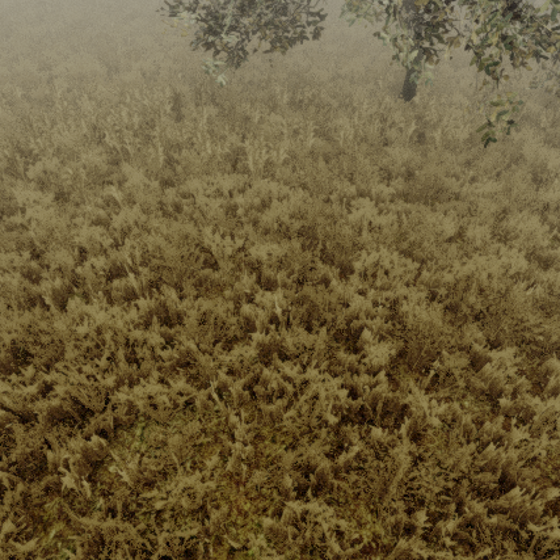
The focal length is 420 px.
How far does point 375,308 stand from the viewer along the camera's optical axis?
4852 mm

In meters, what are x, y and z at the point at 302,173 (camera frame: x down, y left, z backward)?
(-1.78, -0.40, -7.48)

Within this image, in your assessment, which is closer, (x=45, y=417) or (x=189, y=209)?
(x=45, y=417)

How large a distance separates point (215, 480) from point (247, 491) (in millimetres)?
335

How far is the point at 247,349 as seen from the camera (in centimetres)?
430

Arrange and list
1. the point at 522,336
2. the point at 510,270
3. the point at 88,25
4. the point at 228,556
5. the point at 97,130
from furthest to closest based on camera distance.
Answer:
the point at 88,25, the point at 97,130, the point at 510,270, the point at 522,336, the point at 228,556

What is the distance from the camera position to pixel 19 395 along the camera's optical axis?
12.8 ft

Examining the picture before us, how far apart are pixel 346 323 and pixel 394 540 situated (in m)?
2.41

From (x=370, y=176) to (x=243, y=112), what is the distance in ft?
14.6

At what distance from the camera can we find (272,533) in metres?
3.17

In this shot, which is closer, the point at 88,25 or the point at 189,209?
the point at 189,209

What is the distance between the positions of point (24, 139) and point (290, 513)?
7813 millimetres

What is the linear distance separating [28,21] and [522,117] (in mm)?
17432

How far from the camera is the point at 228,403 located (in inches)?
165

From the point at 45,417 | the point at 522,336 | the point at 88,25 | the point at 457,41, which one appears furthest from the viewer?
the point at 88,25

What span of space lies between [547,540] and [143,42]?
16443 mm

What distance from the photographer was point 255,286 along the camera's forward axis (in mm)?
5342

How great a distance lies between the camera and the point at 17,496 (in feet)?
10.2

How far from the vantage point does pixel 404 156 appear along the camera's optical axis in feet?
26.2

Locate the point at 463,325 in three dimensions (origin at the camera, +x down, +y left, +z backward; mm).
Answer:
(560, -2169, -4861)

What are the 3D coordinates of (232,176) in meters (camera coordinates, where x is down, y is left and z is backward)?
(-1.73, 0.80, -7.50)

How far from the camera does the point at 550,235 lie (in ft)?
20.7

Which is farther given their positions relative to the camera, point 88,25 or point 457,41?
point 88,25
